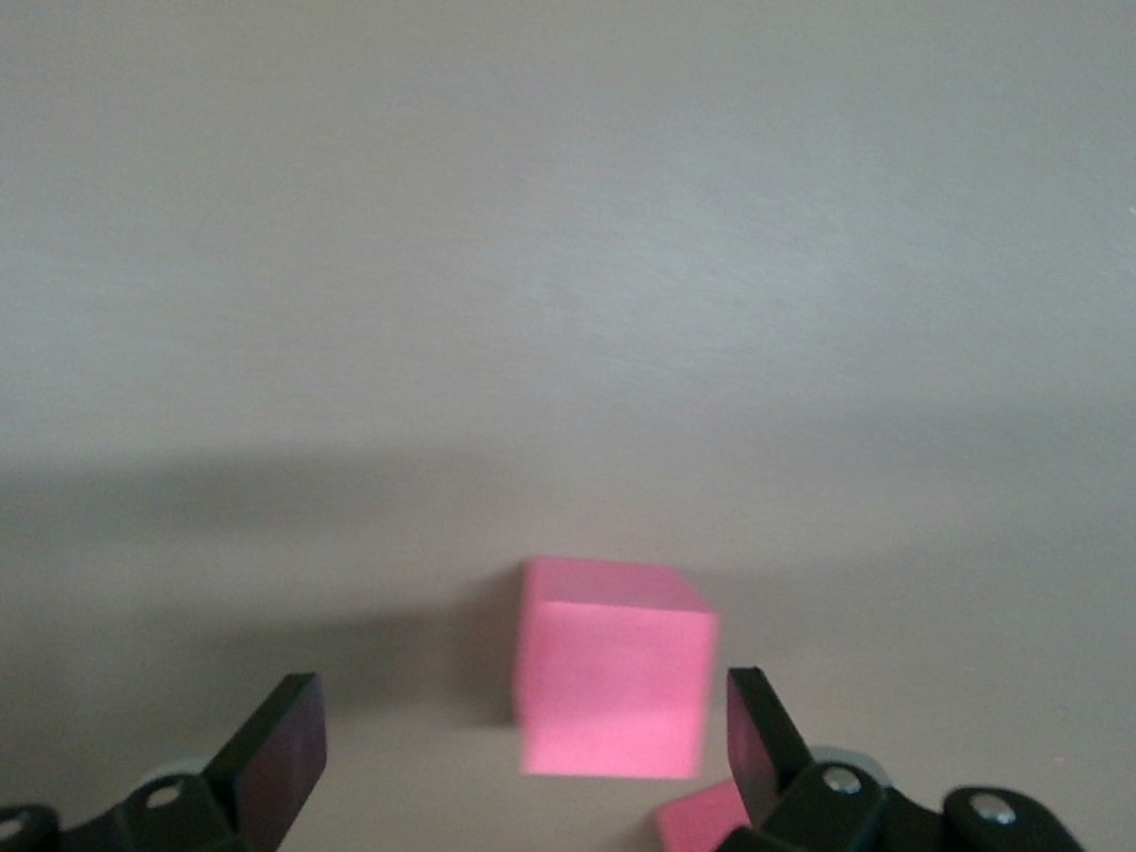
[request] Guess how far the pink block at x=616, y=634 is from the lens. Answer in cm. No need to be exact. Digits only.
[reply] 22
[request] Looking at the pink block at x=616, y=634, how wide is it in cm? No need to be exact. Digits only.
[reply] 6
